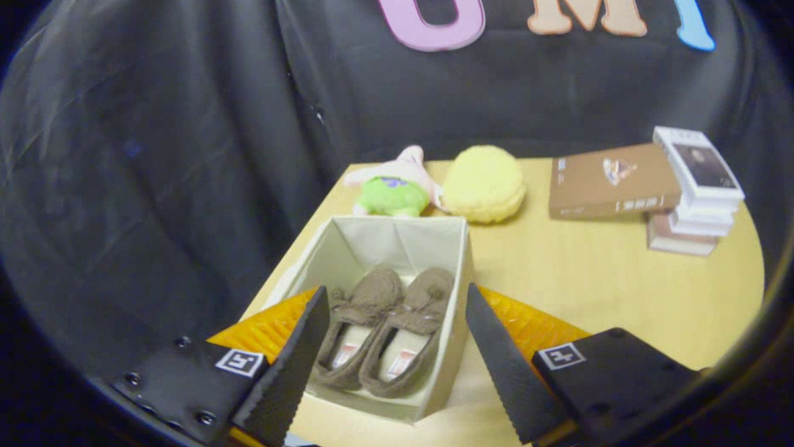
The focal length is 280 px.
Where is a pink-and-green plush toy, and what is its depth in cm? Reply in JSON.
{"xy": [399, 189], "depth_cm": 53.0}
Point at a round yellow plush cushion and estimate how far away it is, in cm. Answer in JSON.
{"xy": [486, 184], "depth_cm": 47.5}
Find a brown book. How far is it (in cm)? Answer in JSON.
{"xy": [610, 182], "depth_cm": 41.4}
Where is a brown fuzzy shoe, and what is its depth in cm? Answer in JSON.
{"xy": [403, 350], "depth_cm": 32.6}
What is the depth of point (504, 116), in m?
0.727
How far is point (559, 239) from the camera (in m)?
0.428
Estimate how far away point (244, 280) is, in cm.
74.6
